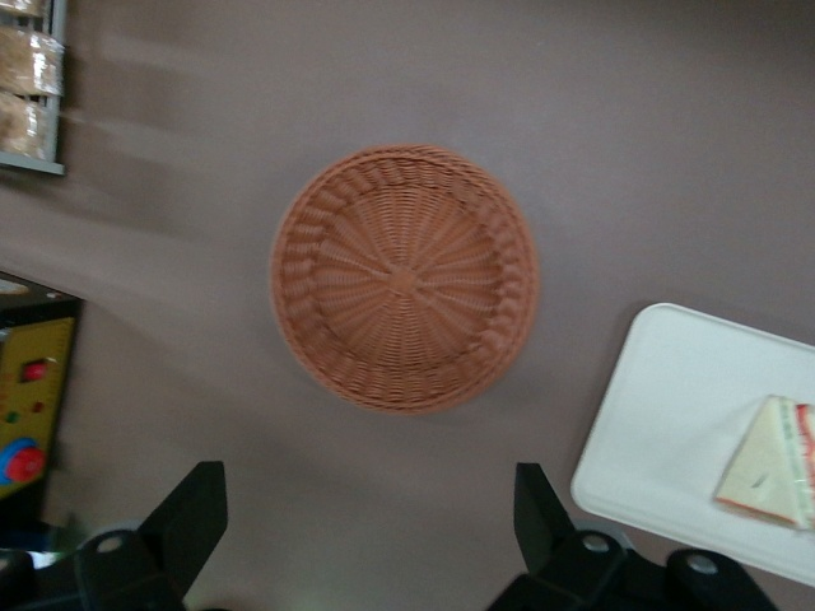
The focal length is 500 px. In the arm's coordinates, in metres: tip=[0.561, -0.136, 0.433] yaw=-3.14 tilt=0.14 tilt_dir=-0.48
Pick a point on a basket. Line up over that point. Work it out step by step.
Basket: pixel (405, 264)
Where the gripper would land: (442, 319)
Offset right in the picture: about -0.042 m
Offset up in the picture: about 0.065 m
Picture right, in the arm's axes = (cos(yaw), sin(yaw)) = (cos(-3.14), sin(-3.14)) = (-1.000, -0.002)
Picture up, in the arm's axes = (-sin(yaw), cos(yaw)) = (0.002, -1.000)
Move = offset right * picture right + offset up * picture up = -0.042 * (-1.000, -0.002) + 0.065 * (0.002, -1.000) = (0.042, -0.065) m
Target = tip + move = (0.561, -0.136) + (0.042, -0.065) = (0.603, -0.201) m
Distance to move = sqrt(0.042^2 + (-0.065)^2) = 0.077 m
Lined up before moving (within 0.02 m)? 0.077 >= 0.02, so no
